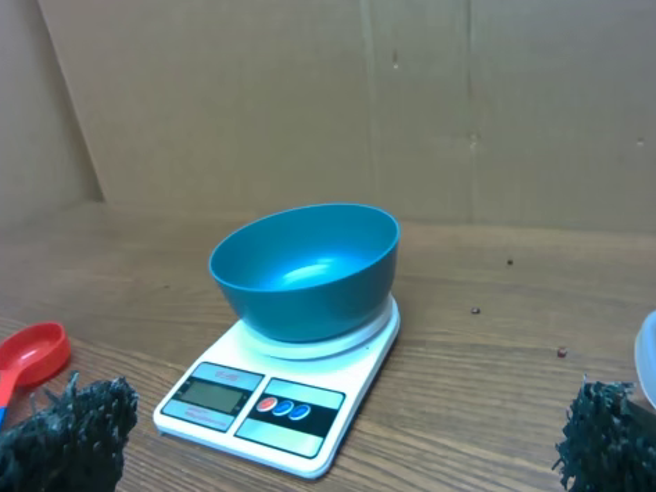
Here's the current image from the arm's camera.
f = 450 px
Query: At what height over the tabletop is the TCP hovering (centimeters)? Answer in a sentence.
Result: I'd estimate 19.3cm.
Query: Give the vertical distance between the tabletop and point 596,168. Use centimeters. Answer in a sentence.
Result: It's 8.1cm up.
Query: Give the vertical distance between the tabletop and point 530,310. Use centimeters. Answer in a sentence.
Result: It's 0.0cm up.
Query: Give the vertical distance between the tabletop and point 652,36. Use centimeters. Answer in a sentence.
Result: It's 22.3cm up.
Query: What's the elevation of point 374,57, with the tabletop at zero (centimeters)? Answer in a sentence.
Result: It's 23.3cm up.
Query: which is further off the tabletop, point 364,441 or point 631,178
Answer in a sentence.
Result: It's point 631,178.
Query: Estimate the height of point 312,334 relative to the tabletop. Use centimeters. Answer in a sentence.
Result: Its height is 5.5cm.
